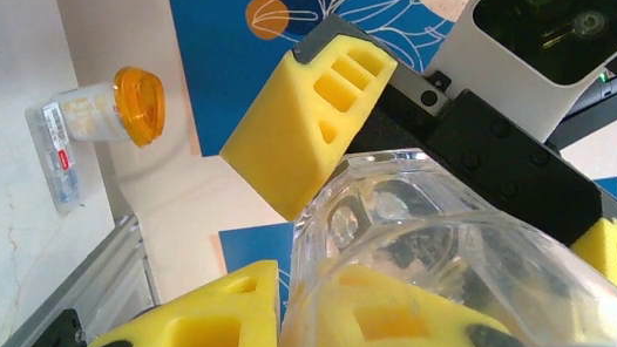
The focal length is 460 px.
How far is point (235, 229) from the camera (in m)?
0.729
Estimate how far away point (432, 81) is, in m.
0.176
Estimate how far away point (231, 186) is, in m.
0.712
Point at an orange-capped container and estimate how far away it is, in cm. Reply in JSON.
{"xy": [124, 108], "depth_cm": 52.5}
